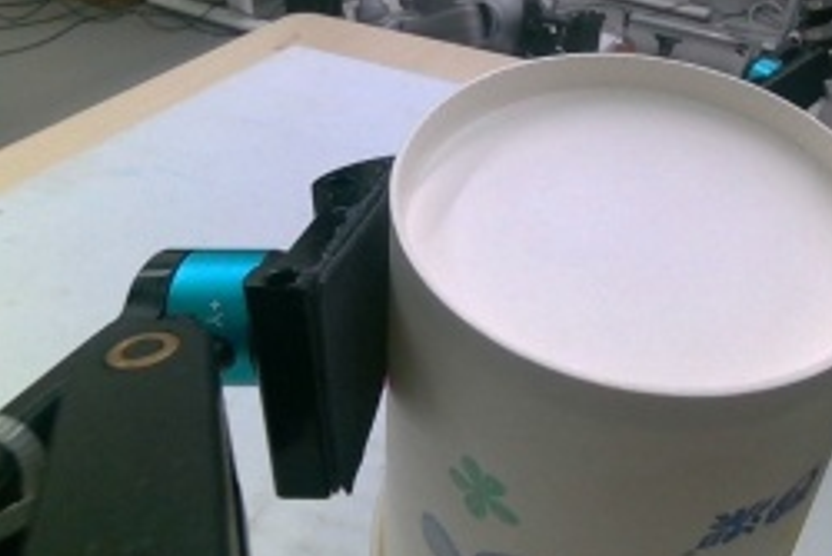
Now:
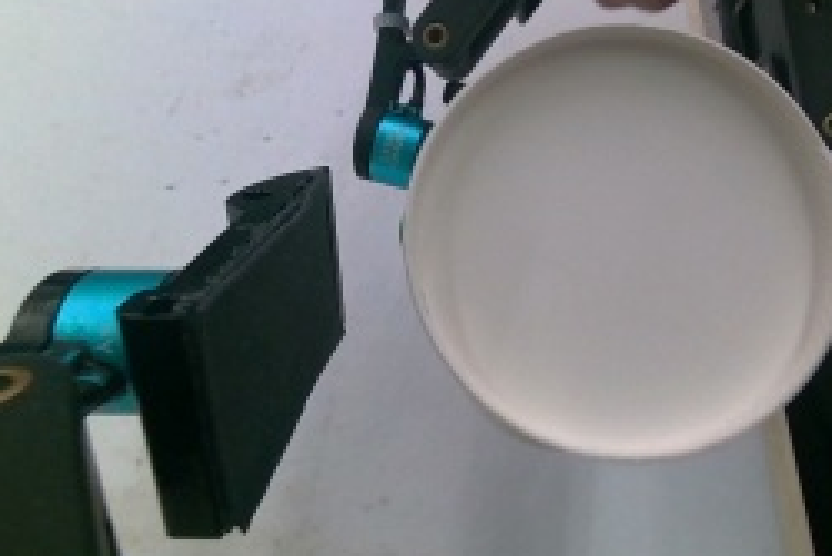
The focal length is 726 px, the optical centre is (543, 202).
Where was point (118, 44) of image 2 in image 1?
hidden
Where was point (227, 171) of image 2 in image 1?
hidden
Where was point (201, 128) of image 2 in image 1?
hidden
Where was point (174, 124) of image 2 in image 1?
hidden
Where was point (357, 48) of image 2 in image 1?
hidden
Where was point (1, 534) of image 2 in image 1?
on the gripper
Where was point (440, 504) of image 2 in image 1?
out of view
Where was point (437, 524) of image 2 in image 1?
out of view
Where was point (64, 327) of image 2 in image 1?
on the gripper
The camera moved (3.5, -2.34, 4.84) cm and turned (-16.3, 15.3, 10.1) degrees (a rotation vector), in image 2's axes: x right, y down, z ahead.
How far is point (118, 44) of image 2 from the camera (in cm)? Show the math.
In image 1: hidden, so can't triangulate
Depth by eye ~ 32.9 cm
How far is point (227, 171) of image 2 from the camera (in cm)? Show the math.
In image 1: hidden, so can't triangulate
Depth by eye ~ 28.7 cm
